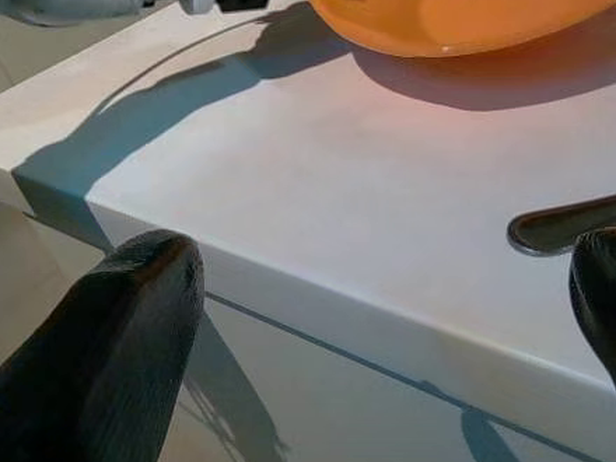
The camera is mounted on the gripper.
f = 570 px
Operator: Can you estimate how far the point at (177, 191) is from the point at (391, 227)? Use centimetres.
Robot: 11 centimetres
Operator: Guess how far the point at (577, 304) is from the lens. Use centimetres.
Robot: 10 centimetres
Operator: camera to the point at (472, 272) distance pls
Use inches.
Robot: 7 inches
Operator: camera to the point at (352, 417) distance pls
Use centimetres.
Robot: 26 centimetres
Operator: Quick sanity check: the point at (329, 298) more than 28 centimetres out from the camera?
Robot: No
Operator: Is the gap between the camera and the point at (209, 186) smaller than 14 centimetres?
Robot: No
